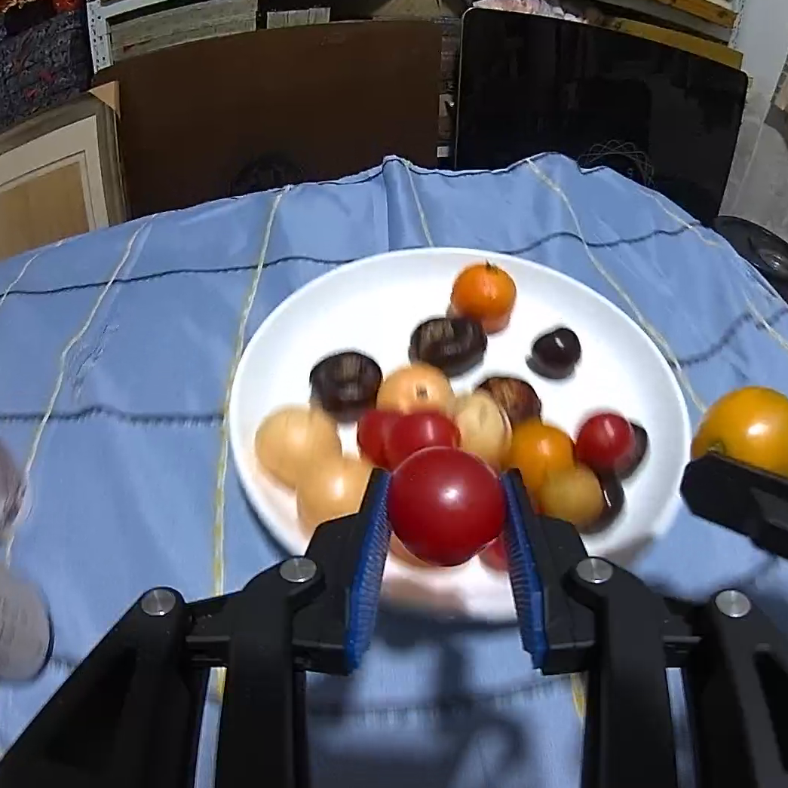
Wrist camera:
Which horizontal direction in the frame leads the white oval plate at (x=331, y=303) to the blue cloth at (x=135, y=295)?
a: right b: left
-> b
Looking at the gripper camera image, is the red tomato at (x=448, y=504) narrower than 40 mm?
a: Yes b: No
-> a
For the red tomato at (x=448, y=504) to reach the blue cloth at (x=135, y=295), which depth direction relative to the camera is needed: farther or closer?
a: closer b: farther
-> b
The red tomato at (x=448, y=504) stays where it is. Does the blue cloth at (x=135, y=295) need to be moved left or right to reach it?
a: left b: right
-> b
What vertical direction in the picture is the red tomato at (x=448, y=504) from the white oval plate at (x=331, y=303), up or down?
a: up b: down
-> b
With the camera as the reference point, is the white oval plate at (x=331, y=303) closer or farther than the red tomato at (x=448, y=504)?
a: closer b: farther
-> b
